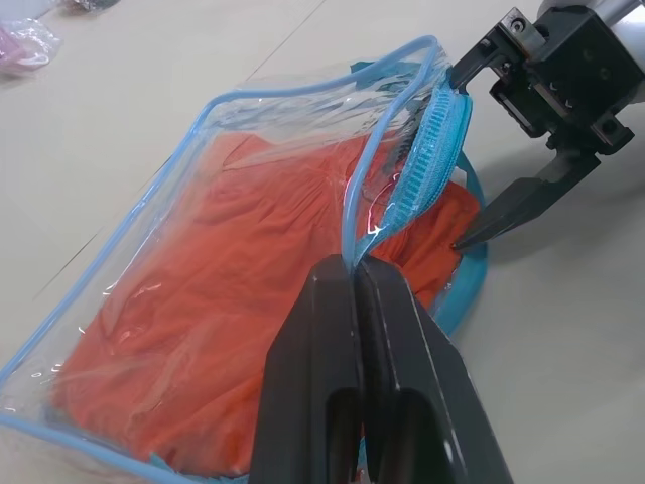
[INFO] closer to camera (the spot at pixel column 434, row 348 vs the spot at pixel column 463, row 303): the spot at pixel column 434, row 348
[INFO] camera depth of the spot at pixel column 328, row 288: 7.2 centimeters
[INFO] range to the spot at pixel column 389, row 361: 6.1 centimeters
[INFO] the spot at pixel column 480, row 334 camera range: 18.6 centimeters
[INFO] depth reading for the spot at pixel column 569, row 39: 15.1 centimeters
[INFO] spatial distance the spot at pixel column 328, row 288 to the spot at pixel column 480, row 334: 13.9 centimeters
